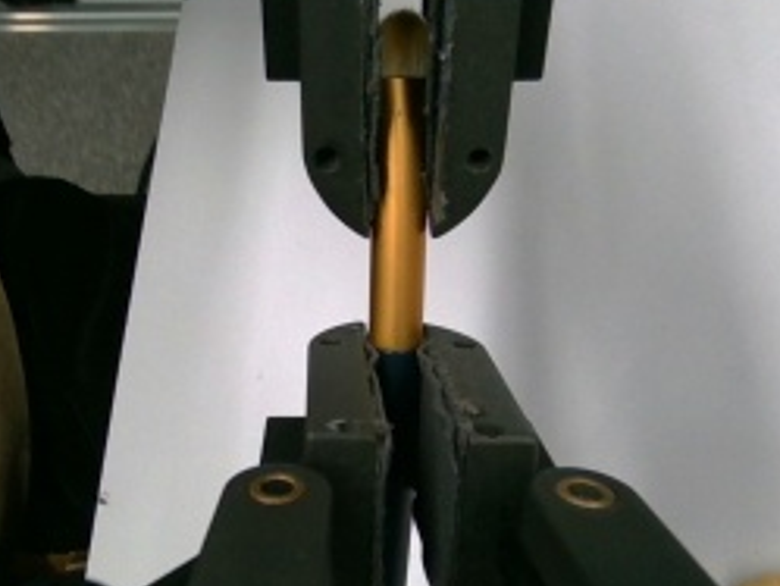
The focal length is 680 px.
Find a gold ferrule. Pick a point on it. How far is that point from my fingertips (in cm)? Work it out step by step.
Where the fingertips would meet: at (376, 369), depth ≈ 11.2 cm
Gold ferrule: at (402, 214), depth ≈ 8.4 cm
Ahead = object depth - fingertip depth = 8.4 - 11.2 = -2.8 cm
Right of the fingertips ≈ 0.1 cm
Down from the fingertips ≈ -2.1 cm
Total distance = sqrt(ahead^2 + right^2 + down^2) = sqrt((-2.8)^2 + 0.1^2 + (-2.1)^2) = 3.5 cm
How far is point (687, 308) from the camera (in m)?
0.21
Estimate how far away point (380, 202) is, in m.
0.08
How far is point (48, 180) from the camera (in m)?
0.37
